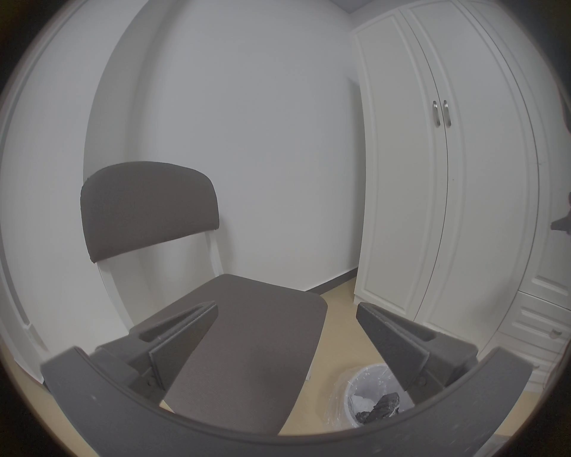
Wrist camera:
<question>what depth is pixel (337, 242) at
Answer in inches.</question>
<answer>40.0 inches.</answer>
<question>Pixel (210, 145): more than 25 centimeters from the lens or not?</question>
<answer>Yes.</answer>
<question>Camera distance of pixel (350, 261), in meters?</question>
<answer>1.145 meters.</answer>
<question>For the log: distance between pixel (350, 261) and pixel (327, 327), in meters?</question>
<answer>0.575 meters.</answer>
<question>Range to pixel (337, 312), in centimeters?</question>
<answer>85.1 centimeters.</answer>
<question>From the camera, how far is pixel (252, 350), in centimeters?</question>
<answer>23.0 centimeters.</answer>
